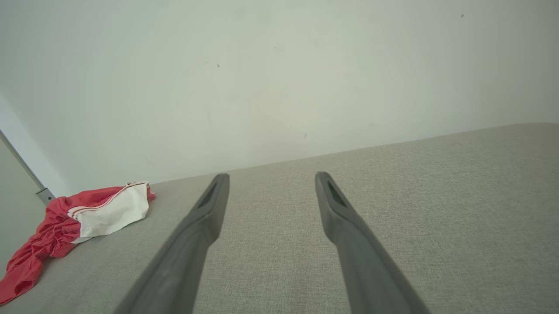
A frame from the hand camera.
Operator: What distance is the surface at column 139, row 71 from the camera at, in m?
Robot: From the lens, the surface at column 139, row 71 is about 0.629 m away.
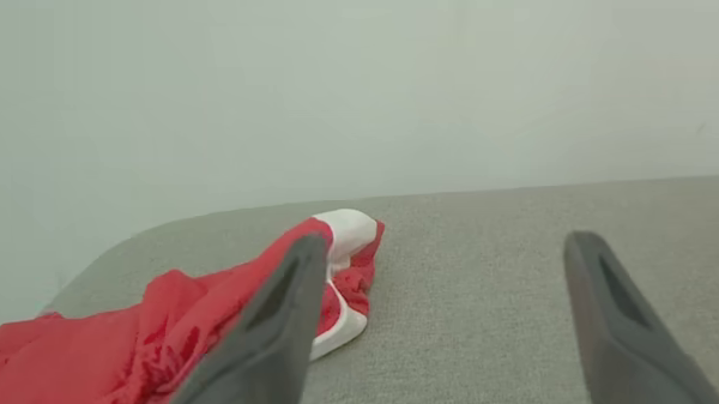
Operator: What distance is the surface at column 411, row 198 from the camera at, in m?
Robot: From the lens, the surface at column 411, row 198 is about 0.495 m away.
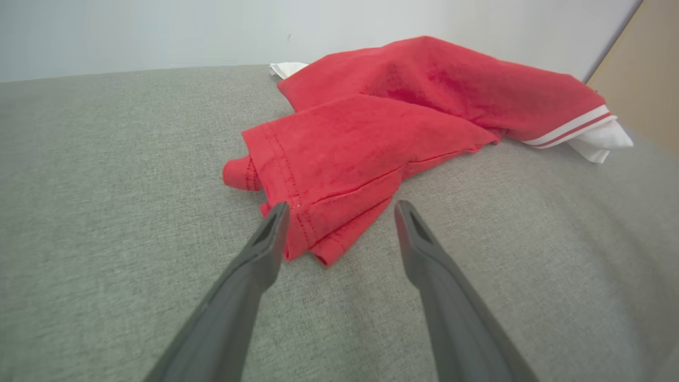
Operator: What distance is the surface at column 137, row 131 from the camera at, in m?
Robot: From the lens, the surface at column 137, row 131 is about 0.184 m away.
